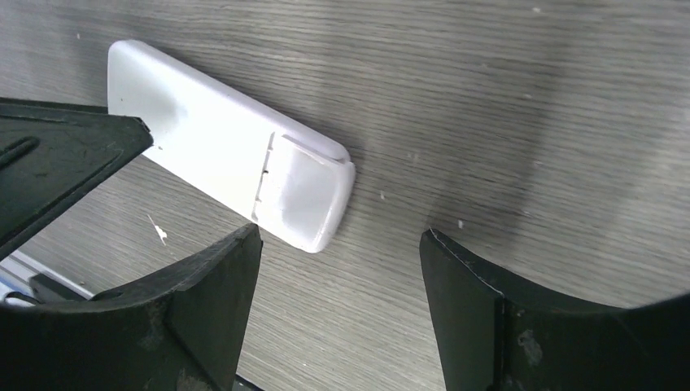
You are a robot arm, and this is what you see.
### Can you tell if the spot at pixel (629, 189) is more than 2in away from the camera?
Yes

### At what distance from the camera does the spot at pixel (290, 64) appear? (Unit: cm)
15.3cm or so.

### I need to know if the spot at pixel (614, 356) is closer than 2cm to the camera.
No

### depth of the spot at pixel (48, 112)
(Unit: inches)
Looks like 4.9in.

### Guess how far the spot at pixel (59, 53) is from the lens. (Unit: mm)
Its depth is about 220mm.

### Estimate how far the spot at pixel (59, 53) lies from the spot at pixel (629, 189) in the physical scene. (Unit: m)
About 0.307m apart.

